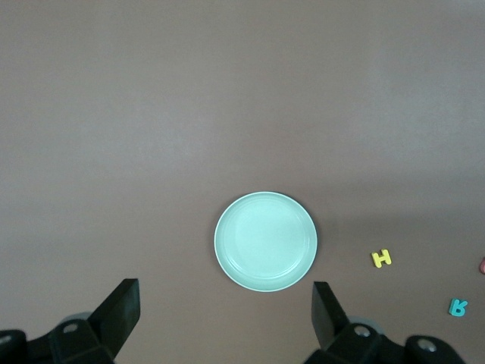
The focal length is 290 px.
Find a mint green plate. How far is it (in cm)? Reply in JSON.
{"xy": [265, 238], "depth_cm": 59.0}
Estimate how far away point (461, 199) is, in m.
0.575
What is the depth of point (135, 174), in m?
0.592
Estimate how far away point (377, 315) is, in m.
0.602
